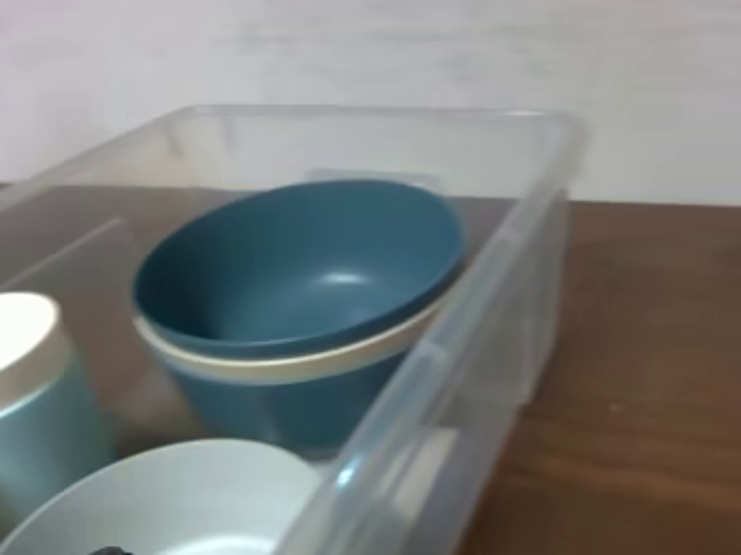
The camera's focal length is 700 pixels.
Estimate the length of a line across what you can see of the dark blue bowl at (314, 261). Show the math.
Actual size ≈ 16.4 cm
Edges: (139, 310), (462, 229)
Size in the image = √((462 − 139)² + (310 − 229)²) = 333 px
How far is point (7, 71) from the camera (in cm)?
70.0
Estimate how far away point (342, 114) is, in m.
0.42
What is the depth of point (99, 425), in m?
0.32
